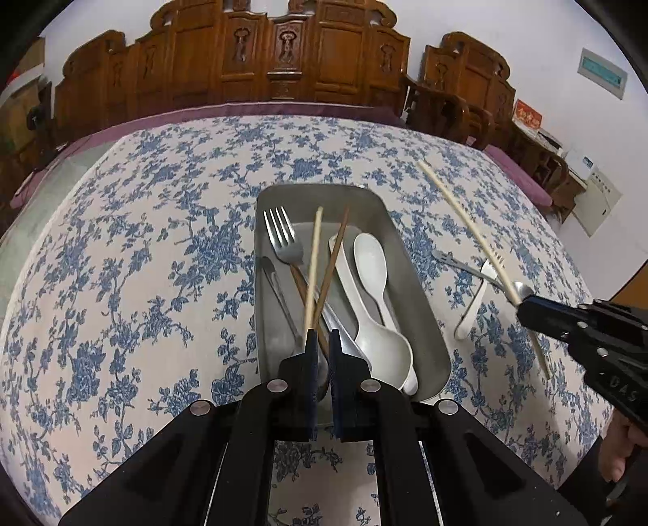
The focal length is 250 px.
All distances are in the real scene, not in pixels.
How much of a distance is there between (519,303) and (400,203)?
9.48 inches

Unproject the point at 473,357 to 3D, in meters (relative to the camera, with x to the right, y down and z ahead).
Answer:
(0.148, 0.081, 0.205)

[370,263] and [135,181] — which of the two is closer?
[370,263]

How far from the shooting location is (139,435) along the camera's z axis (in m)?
0.124

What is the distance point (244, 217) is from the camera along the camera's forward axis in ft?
0.899

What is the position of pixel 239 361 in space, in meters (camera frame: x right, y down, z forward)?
(-0.066, 0.068, 0.180)

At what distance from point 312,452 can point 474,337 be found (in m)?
0.191

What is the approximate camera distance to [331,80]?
91.3cm

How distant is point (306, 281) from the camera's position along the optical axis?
22.7cm

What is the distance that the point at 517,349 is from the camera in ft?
0.703

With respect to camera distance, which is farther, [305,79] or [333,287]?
[305,79]

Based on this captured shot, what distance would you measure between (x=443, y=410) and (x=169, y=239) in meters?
0.287

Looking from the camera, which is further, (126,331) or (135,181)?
(135,181)

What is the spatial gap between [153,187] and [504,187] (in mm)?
741

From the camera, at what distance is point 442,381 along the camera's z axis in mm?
148

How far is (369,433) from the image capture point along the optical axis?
0.220ft

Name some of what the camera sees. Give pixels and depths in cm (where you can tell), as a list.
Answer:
- pale chopstick (312, 267)
- metal tray (409, 267): 19.9 cm
- steel fork (282, 239): 24.2 cm

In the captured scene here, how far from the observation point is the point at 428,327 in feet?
0.573
